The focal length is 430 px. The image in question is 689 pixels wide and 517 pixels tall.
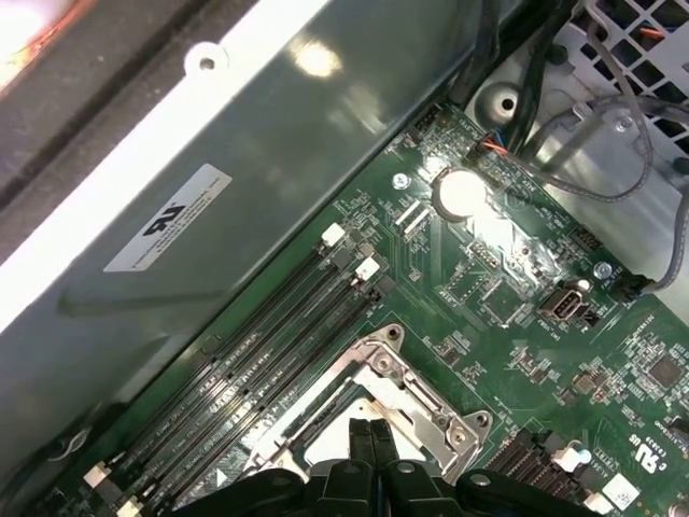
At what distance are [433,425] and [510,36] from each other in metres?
0.193

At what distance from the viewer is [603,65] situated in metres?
0.197

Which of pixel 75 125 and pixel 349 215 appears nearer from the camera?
pixel 75 125

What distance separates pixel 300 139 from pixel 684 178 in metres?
0.203

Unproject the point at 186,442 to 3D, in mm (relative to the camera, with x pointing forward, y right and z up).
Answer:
(193, -72, -82)

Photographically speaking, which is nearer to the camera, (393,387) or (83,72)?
(83,72)

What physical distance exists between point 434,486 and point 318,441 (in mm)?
95

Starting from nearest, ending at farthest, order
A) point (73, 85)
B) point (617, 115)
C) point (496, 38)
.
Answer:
point (73, 85), point (496, 38), point (617, 115)

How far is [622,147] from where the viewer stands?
20.9 centimetres

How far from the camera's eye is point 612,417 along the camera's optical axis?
0.626 ft

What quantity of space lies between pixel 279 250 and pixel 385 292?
5.3 centimetres

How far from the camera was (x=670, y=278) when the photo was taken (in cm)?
14.4

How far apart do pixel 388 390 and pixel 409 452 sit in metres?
0.029

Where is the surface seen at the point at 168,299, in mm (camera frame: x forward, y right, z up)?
(129, -54, -11)

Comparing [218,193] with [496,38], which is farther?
[496,38]

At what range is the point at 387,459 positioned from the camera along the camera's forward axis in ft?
0.392

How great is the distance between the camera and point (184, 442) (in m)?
0.193

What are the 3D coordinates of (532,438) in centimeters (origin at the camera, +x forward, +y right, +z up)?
(18.1, 8.1, -7.5)

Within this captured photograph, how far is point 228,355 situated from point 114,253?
12.3 centimetres

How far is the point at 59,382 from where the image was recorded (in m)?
0.117

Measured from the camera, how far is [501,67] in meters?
0.216

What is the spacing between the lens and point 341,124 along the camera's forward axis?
0.132m

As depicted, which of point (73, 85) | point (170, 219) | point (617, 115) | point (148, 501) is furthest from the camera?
point (617, 115)
